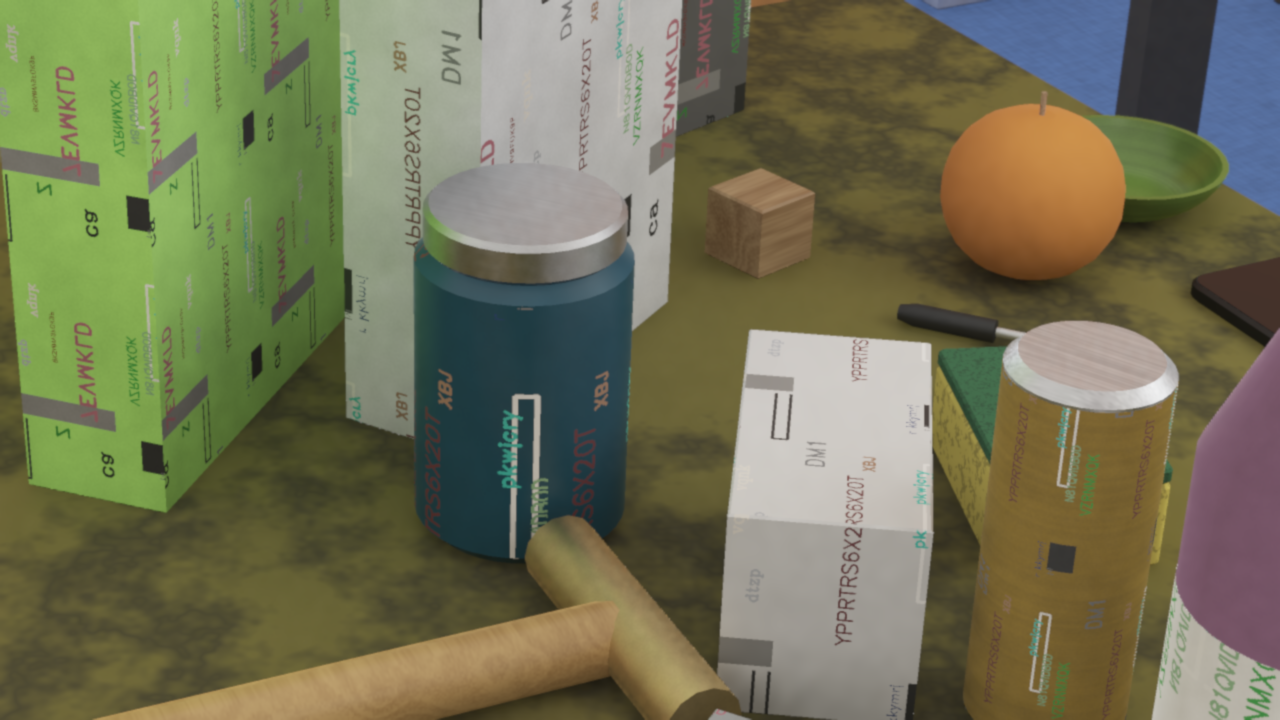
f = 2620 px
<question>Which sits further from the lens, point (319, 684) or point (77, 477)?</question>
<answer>point (77, 477)</answer>
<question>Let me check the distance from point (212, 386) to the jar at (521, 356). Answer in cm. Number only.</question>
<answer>14.6</answer>
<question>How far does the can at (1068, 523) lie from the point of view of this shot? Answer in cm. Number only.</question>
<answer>79.4</answer>
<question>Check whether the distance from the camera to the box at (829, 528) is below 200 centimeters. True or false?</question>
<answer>True</answer>
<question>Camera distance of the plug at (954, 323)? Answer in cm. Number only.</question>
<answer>108.6</answer>
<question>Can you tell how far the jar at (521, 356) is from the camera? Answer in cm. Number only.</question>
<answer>88.1</answer>
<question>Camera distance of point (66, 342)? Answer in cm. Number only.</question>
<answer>92.5</answer>
